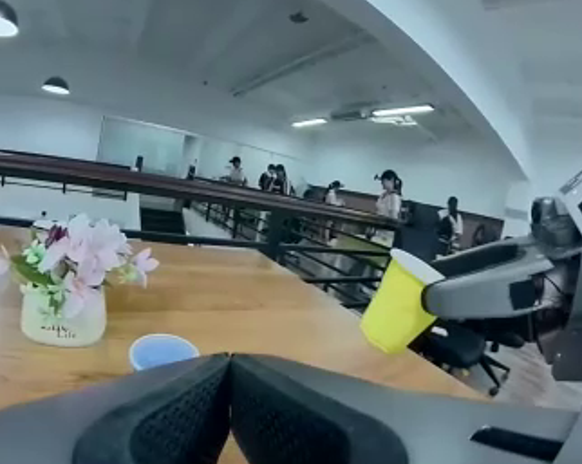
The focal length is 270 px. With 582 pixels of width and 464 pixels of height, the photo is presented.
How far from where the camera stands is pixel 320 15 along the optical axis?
125.32 inches

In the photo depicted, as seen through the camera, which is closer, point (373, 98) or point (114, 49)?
point (114, 49)

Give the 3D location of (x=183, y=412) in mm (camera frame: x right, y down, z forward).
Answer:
(-30, 57, 71)

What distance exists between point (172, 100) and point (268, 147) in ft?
7.64

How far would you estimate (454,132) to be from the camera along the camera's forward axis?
4.90 m

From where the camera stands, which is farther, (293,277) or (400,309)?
(293,277)

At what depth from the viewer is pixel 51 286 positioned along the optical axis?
0.726 feet

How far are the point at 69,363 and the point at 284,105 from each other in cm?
658.2

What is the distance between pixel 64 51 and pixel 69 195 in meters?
2.86

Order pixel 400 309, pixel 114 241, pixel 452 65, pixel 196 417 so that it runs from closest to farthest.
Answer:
pixel 196 417, pixel 400 309, pixel 114 241, pixel 452 65

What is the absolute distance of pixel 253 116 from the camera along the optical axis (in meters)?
5.93

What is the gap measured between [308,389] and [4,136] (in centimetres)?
646.3

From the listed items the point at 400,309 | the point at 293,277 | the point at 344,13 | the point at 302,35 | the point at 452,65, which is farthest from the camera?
the point at 302,35

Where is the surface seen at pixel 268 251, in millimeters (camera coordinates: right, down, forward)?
(-106, 96, 1313)

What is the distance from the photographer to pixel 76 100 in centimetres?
384.9

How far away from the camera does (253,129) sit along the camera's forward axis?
19.467ft

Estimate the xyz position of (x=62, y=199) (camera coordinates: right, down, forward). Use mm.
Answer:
(-4384, -642, 4110)

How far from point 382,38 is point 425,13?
50.5 cm

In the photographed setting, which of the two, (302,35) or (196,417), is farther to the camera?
(302,35)

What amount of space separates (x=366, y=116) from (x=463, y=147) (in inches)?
77.00

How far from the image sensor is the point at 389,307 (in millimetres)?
233

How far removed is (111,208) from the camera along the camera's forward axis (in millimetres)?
4306

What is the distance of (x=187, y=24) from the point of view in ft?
11.12
